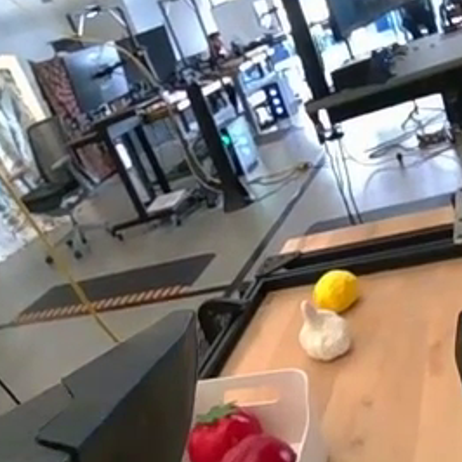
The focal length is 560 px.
(1) Answer right or left: where is the red fruit at (228, 422) relative to the garlic bulb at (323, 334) in the photo?
Solution: Left
(2) To get the garlic bulb onto the red fruit at (228, 422), is the required image direction down or up?
Solution: Down
(3) Is the garlic bulb narrow enough to fit between the fingers when they open to 80 millimeters?
Solution: Yes
(4) Work out the camera-relative left/right, up/down and forward/back move that takes the garlic bulb at (323, 334) to the spot where the white basket at (270, 393) is. (Unit: mm) A rough figure will do.
Solution: Left 57 millimeters, then down 35 millimeters, then back 117 millimeters
